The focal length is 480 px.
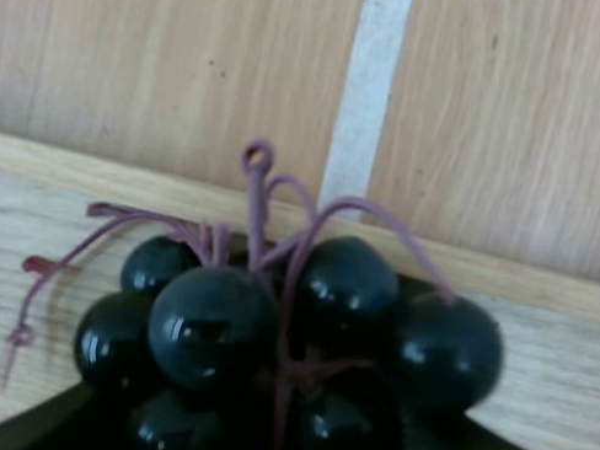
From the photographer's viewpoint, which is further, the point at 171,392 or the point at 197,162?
the point at 197,162

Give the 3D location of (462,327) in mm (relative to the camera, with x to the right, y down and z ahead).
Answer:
(28, 18, 81)

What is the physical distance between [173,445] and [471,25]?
11.8 cm

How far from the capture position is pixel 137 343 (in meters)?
0.087

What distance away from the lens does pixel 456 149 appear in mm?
124

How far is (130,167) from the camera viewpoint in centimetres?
10.5

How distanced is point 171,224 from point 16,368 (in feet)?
0.195

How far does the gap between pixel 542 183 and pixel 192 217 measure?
0.089m

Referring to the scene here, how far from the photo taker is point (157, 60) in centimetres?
12.8

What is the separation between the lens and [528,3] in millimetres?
121

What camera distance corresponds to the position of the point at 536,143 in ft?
0.403

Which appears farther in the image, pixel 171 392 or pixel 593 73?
pixel 593 73

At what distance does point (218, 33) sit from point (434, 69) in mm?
57

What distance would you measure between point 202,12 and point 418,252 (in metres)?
0.083

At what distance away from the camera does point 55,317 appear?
0.123 m

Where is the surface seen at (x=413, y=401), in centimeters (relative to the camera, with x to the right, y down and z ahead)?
(2.0, 3.1, 8.2)

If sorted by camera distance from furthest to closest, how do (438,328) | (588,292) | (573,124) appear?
1. (573,124)
2. (588,292)
3. (438,328)

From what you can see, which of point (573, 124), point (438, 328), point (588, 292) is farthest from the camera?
point (573, 124)

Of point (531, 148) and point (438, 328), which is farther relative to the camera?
point (531, 148)

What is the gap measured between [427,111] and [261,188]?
0.052m

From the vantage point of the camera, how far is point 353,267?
8.6 cm

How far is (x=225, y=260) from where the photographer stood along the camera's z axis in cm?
9.8

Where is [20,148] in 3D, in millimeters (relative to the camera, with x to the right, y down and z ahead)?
(-61, -17, 107)
